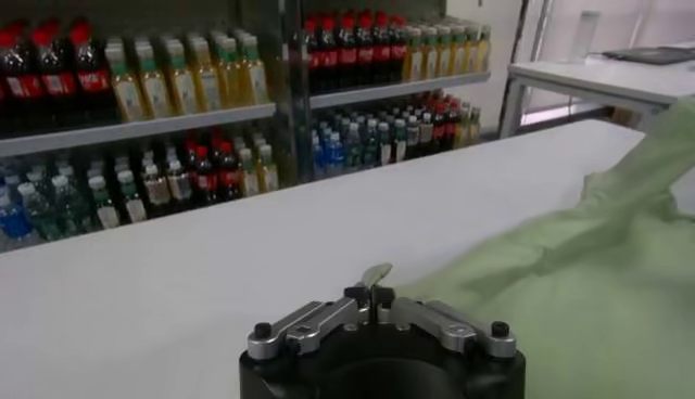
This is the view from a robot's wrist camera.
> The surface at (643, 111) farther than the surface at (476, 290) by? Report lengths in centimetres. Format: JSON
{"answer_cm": 75.1}
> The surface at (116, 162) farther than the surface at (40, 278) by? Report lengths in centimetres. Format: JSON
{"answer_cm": 75.2}
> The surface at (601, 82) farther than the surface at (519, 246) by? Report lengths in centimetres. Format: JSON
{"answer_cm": 78.5}
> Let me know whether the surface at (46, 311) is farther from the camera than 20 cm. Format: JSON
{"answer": true}
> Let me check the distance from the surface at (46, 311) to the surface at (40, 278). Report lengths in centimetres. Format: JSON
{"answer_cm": 5.6}
